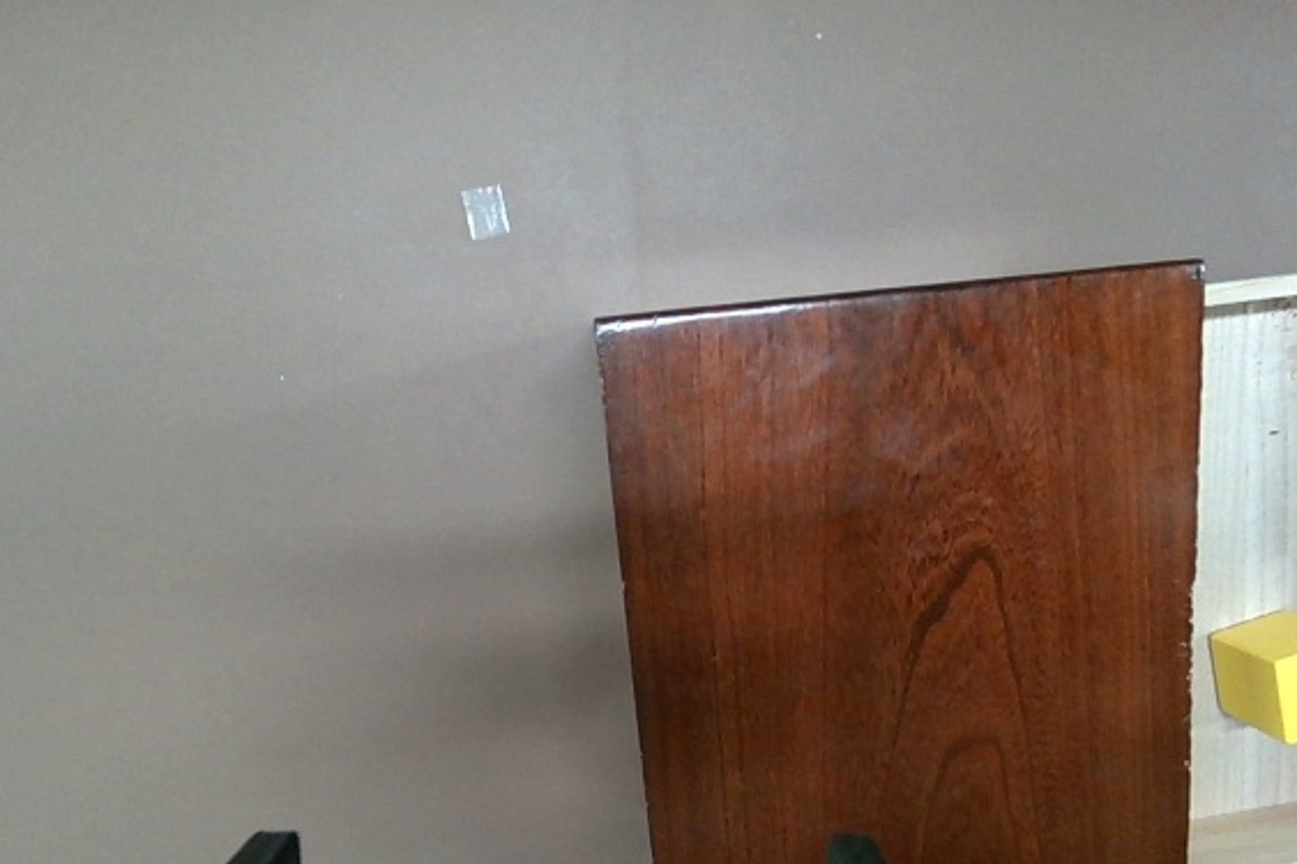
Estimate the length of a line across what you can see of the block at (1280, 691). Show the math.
Actual size ~ 7.3 cm
Edges: (1280, 611), (1280, 740)
Size in pixels = 740 - 611 = 129 px
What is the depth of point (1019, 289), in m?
0.366
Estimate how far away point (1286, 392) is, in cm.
48.0
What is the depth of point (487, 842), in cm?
63.4
